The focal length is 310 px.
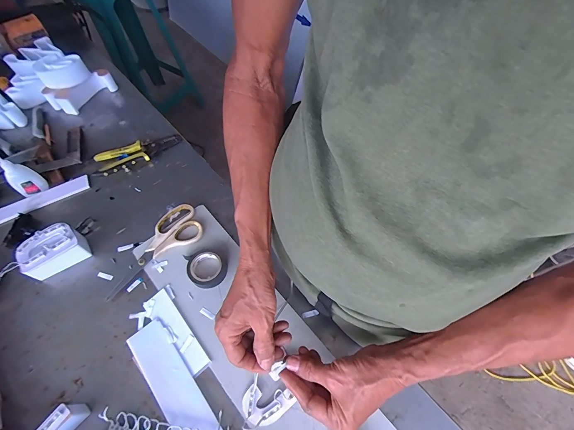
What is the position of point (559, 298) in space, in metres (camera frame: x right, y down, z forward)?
(0.254, 0.078, 0.286)

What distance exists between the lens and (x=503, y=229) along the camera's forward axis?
0.740ft

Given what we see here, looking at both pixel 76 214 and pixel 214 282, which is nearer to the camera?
pixel 214 282

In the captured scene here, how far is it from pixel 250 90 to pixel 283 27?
0.085 m

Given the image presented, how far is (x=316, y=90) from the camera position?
11.31 inches

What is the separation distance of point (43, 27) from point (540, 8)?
1.064 meters

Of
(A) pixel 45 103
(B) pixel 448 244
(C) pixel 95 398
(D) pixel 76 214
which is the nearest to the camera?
(B) pixel 448 244

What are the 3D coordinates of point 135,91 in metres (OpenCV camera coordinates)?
(-0.355, -0.290, 0.720)

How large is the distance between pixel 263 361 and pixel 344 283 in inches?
5.84

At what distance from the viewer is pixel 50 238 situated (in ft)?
1.558

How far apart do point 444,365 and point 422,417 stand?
140 mm

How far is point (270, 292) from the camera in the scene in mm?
360

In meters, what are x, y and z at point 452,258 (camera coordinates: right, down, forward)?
(0.135, 0.035, 0.251)

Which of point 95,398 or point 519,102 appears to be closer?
point 519,102

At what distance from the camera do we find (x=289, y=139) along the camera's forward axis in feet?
1.128

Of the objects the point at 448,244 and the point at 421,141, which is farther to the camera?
the point at 448,244

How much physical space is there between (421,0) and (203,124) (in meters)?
1.894

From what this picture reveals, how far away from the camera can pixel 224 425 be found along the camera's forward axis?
0.390 m

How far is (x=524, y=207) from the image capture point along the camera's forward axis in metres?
0.208

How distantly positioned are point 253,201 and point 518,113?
0.272 metres

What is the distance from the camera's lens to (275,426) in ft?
1.270

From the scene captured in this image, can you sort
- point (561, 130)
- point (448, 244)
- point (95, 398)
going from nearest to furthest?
point (561, 130) < point (448, 244) < point (95, 398)

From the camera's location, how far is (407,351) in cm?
33.0
